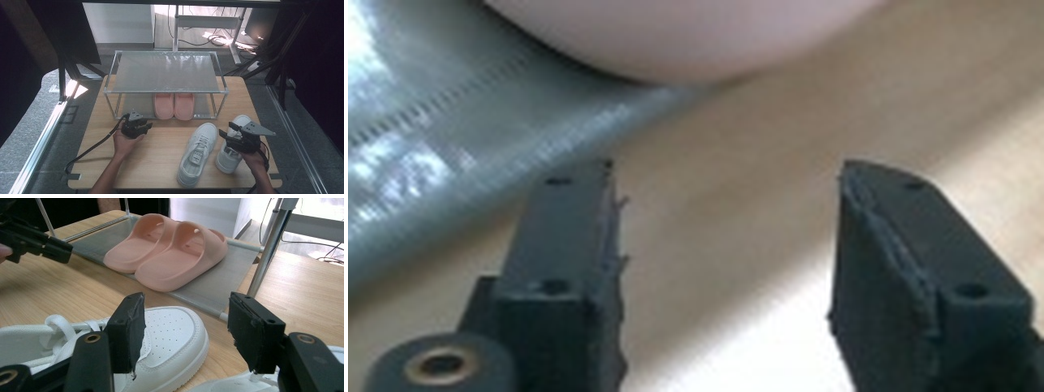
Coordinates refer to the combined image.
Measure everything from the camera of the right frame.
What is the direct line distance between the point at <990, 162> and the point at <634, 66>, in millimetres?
77
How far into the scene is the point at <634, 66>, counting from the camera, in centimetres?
17.0
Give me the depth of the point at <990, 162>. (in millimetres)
185
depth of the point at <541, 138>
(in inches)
6.7
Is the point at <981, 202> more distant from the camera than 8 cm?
Yes.
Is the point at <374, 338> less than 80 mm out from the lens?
No.
